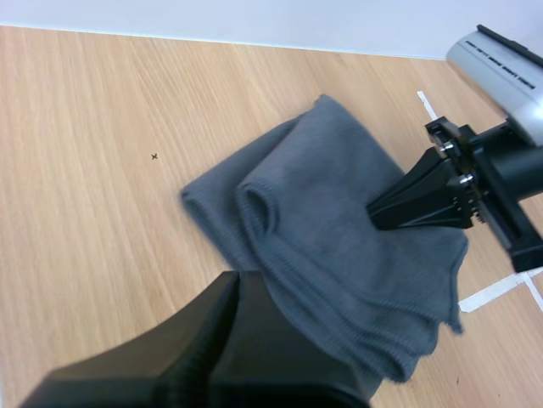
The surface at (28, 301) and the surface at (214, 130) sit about 16.6 cm from each other.
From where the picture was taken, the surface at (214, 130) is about 26.7 cm away.
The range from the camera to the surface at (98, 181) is 21.4 cm.
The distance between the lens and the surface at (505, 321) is 31.1 cm.
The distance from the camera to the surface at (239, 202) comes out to 23.3 cm.
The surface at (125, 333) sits 18.5 cm from the camera.
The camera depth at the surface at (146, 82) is 25.9 cm.
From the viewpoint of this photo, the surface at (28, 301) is 17.4 cm away.
